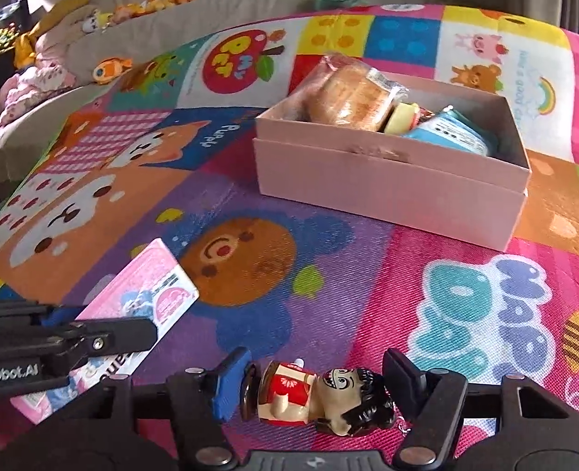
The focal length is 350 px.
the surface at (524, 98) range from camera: 34 centimeters
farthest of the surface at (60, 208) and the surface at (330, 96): the surface at (60, 208)
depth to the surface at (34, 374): 9 centimeters
